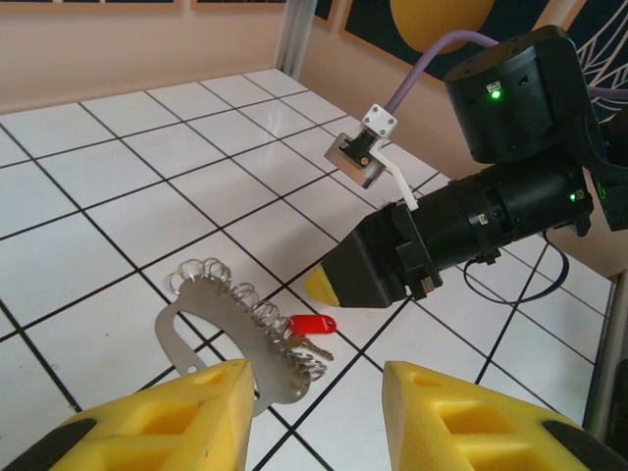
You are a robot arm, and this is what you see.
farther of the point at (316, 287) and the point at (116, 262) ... point at (116, 262)
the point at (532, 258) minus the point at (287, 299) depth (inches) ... 6.5
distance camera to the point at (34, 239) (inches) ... 14.1
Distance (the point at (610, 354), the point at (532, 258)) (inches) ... 6.0
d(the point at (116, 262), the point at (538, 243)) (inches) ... 22.4
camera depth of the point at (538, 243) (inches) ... 22.9
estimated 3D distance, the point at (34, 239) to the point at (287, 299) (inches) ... 9.5
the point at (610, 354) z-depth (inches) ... 17.6
